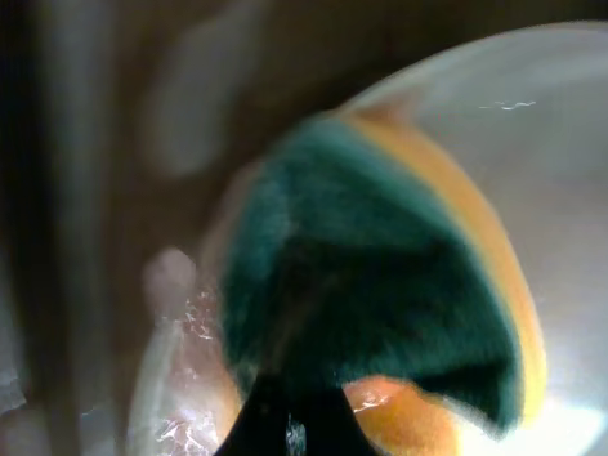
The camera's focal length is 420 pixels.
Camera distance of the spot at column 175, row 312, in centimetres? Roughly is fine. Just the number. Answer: 10
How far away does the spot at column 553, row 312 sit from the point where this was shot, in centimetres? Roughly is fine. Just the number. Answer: 14
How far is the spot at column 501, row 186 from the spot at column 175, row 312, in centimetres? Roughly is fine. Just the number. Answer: 9
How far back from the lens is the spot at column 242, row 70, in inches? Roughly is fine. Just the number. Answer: 4
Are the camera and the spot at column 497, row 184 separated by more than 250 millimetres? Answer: No.
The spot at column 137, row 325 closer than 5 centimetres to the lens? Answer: No.
